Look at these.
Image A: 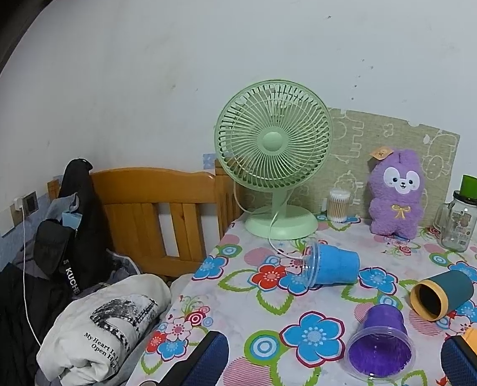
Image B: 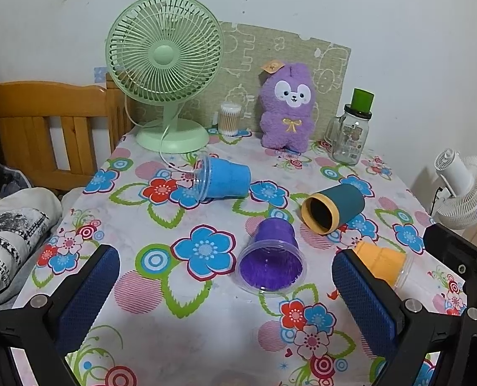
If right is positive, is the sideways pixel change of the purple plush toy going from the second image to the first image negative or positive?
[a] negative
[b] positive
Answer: b
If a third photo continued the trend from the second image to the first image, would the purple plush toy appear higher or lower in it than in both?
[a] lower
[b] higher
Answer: a
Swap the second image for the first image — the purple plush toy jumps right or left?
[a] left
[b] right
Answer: b
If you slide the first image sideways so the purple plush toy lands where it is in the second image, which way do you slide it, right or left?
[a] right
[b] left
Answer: b
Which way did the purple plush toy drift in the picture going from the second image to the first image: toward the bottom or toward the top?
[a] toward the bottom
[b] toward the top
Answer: a
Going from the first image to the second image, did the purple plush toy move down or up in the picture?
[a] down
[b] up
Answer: b
